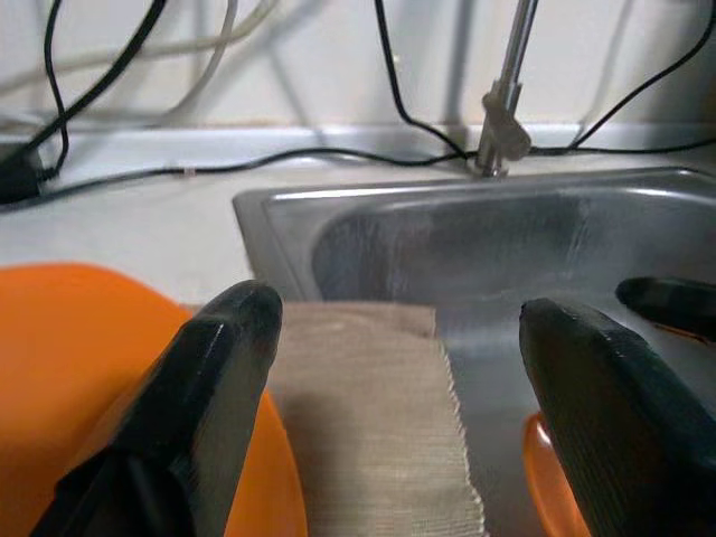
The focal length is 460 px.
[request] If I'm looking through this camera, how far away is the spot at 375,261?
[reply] Roughly 16.1 inches from the viewpoint.
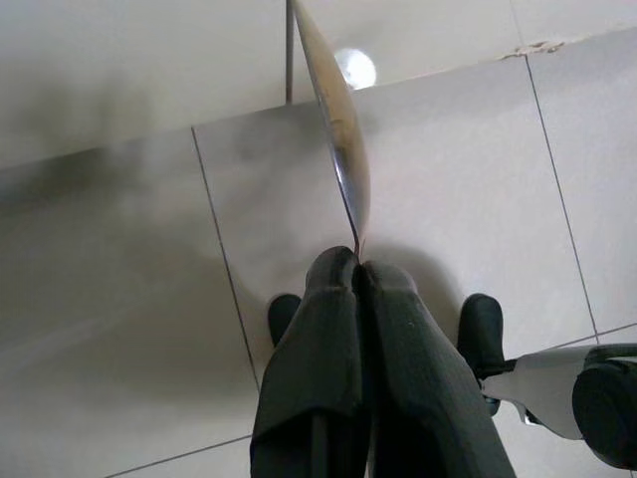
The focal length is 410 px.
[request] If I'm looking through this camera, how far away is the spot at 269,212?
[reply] Roughly 26.0 inches from the viewpoint.
